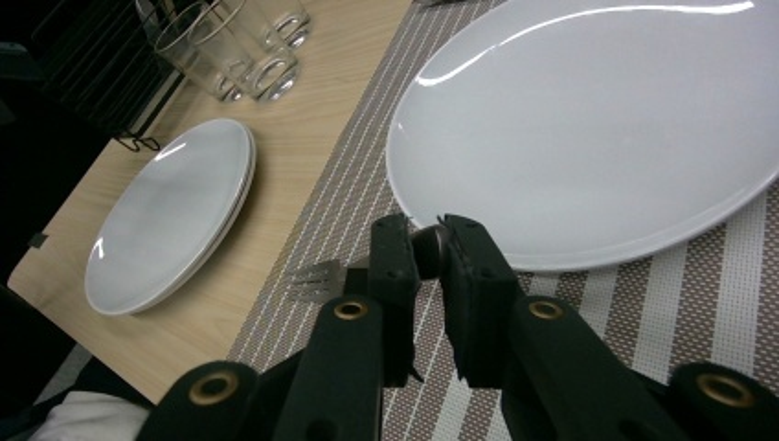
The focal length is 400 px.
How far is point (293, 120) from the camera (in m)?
0.37
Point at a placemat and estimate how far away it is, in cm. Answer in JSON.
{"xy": [680, 307], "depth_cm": 15.5}
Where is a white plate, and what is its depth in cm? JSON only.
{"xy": [171, 215], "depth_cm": 38.4}
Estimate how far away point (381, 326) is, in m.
0.07
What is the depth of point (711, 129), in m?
0.17
